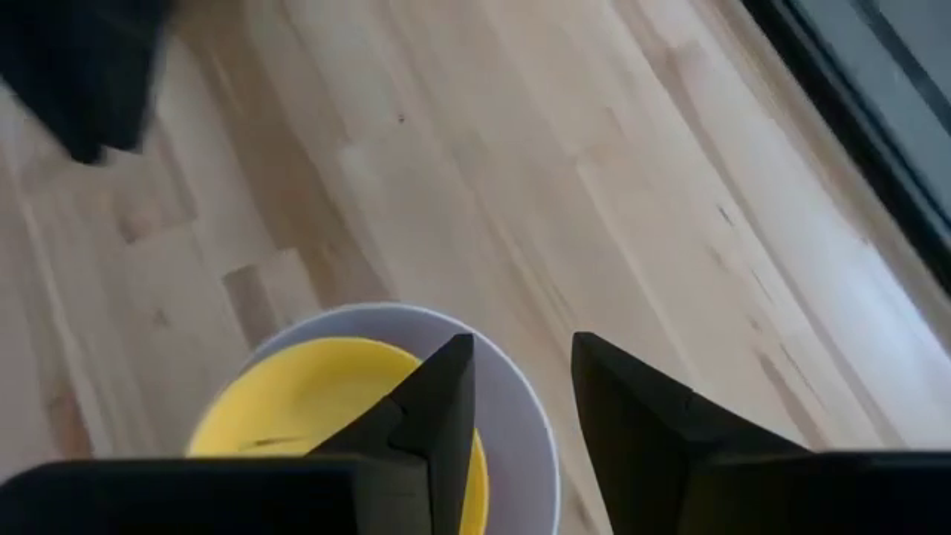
In the approach direction, what's the distance between the fingertips and the yellow bowl at pixel (303, 401) in metres? Answer: ~0.086 metres
Estimate the sideways and vertical offset of the yellow bowl at pixel (303, 401) from the gripper's line of sight. Measure in metres. Answer: 0.091 metres left, then 0.076 metres down
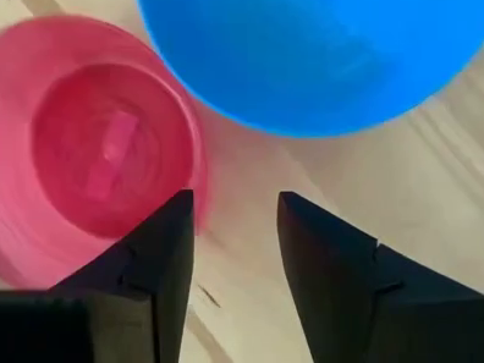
In the approach direction, what's the distance between the fingertips and the pink-red bowl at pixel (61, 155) in metres? Answer: ~0.103 metres
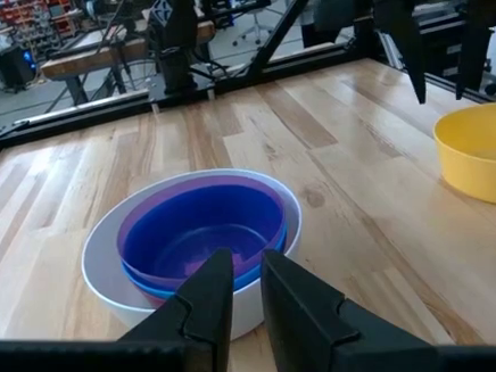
In the approach direction, what's the distance between the fingertips and the white bowl at pixel (104, 283) in metres? Answer: ~0.127 metres
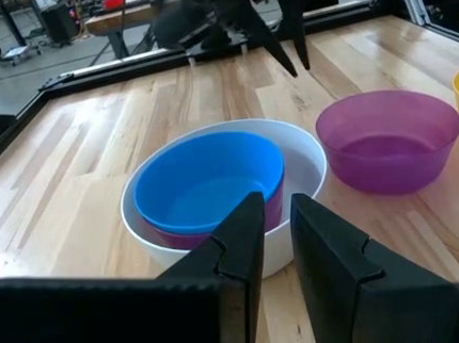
In the approach direction, what's the distance between the fingertips and the white bowl at pixel (303, 173) in metres? Answer: ~0.183 metres
